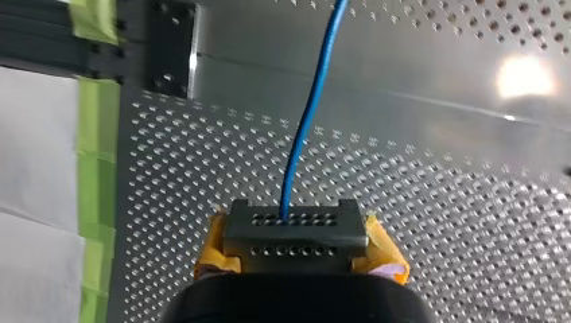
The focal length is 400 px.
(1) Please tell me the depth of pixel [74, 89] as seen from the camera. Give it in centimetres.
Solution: 47.4 cm
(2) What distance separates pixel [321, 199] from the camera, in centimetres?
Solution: 47.2 cm
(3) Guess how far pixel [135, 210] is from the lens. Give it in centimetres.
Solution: 51.7 cm
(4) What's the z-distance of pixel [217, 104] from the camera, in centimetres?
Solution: 45.4 cm
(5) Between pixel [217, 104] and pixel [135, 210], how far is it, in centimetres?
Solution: 18.2 cm
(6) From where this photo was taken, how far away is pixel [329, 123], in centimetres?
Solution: 44.1 cm
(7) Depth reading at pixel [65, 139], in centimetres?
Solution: 49.9 cm
